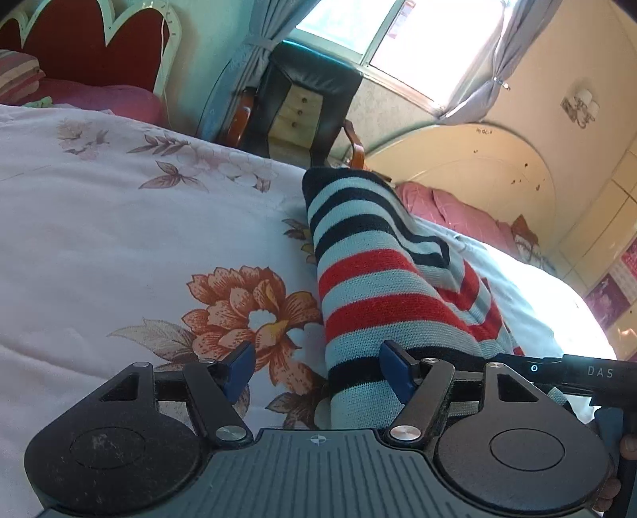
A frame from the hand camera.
Q1. distance the point at (425, 134) and the floral bedspread at (119, 239)
A1. Roughly 170.1cm in a straight line.

